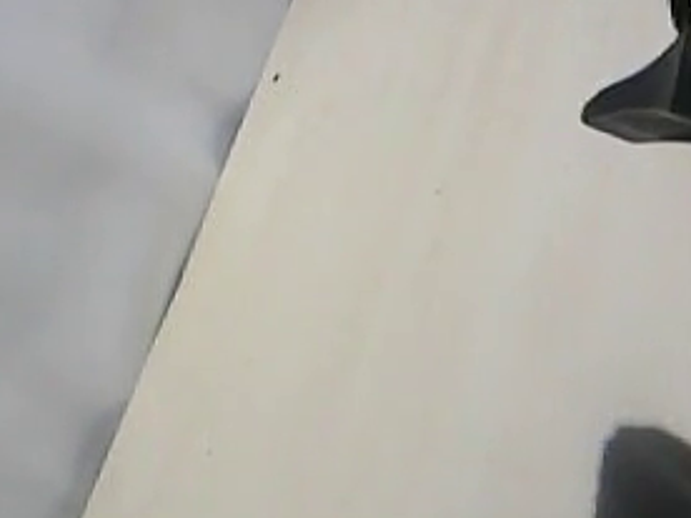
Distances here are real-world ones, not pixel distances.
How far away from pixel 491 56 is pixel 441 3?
0.223 ft

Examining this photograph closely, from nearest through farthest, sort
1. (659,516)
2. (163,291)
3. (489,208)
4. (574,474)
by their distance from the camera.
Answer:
(659,516) → (574,474) → (489,208) → (163,291)

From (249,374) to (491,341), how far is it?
14.3 cm

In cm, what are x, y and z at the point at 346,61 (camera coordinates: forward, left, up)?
(77.8, -0.1, 12.5)

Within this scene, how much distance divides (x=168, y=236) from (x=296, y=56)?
151mm

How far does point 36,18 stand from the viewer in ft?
2.204

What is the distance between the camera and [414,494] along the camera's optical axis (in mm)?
576

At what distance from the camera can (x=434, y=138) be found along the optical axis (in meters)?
0.698

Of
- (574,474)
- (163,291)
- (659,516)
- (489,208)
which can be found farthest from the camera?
(163,291)

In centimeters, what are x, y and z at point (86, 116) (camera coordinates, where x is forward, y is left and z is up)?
(70.2, 14.9, 8.2)

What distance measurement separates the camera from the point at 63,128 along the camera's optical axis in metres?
0.687

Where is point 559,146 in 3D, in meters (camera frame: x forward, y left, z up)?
(0.648, -0.110, 0.058)

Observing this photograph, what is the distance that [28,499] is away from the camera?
662 millimetres

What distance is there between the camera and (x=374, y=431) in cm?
60.7

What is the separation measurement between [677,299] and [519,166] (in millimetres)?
125

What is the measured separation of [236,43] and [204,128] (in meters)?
0.069

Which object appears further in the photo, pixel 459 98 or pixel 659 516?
pixel 459 98

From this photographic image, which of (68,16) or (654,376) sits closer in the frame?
(654,376)

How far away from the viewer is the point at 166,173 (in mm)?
755

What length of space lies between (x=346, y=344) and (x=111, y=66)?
223 mm

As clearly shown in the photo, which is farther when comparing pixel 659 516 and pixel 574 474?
pixel 574 474

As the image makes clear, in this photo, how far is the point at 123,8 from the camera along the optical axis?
2.393ft

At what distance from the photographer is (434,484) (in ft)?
1.884
